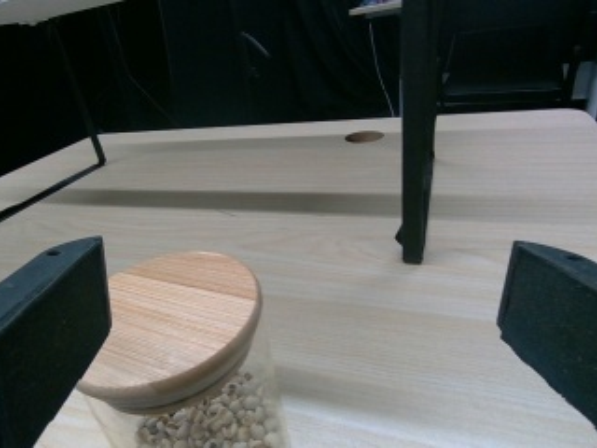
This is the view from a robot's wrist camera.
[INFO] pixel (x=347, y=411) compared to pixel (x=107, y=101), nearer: pixel (x=347, y=411)
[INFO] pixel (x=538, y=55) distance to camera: 1701 mm
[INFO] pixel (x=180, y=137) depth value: 672 mm
